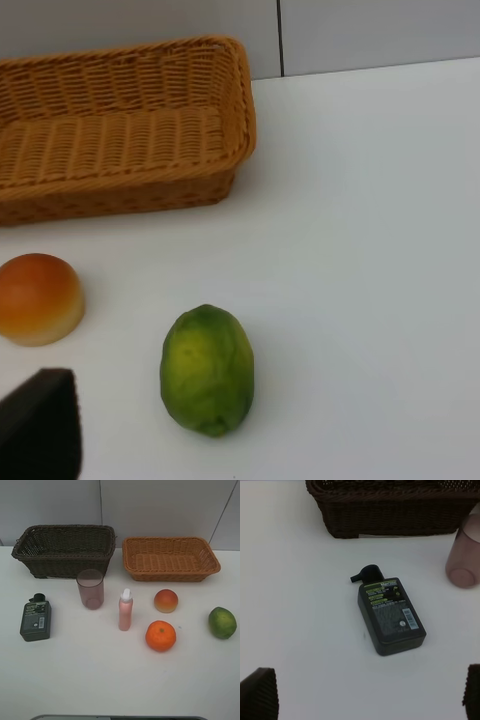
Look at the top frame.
(1) Distance the end effector must still advance to draw level with the green fruit @ (208,370) in centimetres? Answer in JSON.
Solution: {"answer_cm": 21.1}
(2) can u tell if the green fruit @ (208,370) is left or right of gripper
Answer in JSON.
Solution: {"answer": "left"}
